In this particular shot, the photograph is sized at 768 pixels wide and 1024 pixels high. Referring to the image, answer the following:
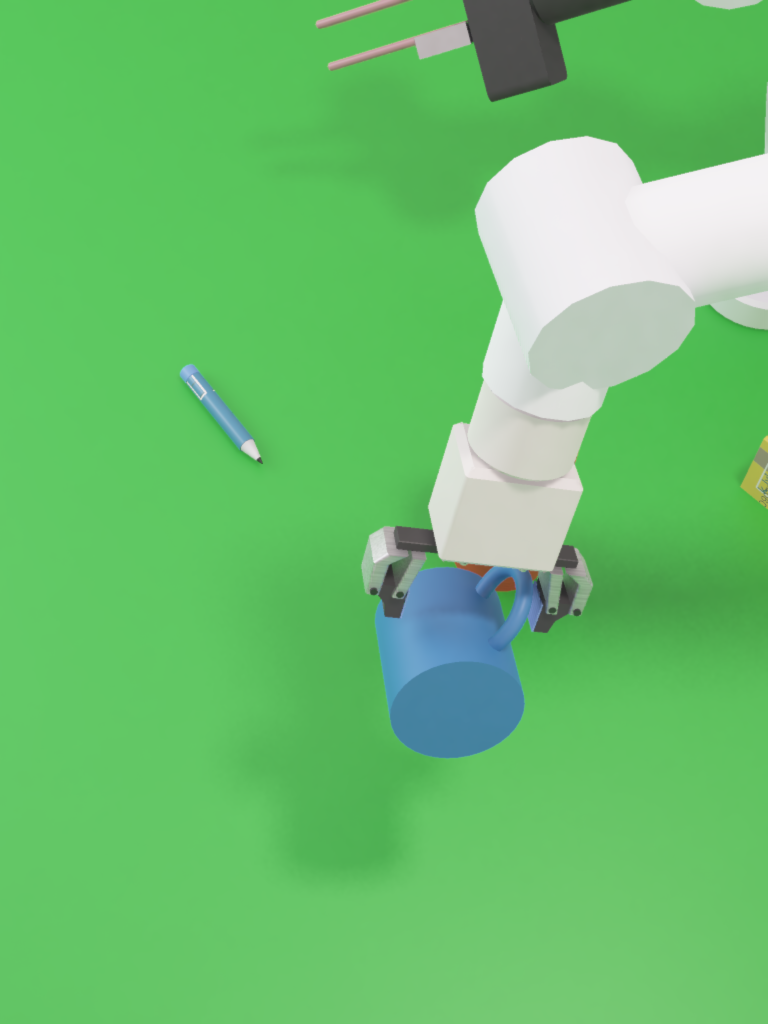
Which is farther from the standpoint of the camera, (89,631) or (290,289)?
(290,289)

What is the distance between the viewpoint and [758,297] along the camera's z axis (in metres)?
1.33

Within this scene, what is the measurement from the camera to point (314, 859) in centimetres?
109.1

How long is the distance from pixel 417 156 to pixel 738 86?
1.095 ft

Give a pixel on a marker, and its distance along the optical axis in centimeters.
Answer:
(220,411), 126.4 centimeters

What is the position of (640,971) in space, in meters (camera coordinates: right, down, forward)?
(0.176, 0.315, 1.064)

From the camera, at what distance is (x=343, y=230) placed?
139.0cm

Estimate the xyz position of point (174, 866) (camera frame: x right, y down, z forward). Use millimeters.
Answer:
(-146, 247, 1083)

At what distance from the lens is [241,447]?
1.25 meters

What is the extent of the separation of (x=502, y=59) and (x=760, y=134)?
1.394 ft

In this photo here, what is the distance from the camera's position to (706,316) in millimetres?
1363

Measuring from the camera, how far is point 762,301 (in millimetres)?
1330

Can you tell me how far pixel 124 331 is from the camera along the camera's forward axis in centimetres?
131.8

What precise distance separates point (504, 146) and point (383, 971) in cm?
77.5

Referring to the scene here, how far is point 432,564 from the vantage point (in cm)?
121.9

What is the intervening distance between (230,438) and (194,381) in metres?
0.06

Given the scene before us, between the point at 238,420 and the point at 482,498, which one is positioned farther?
the point at 238,420

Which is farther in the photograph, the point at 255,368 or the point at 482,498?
the point at 255,368
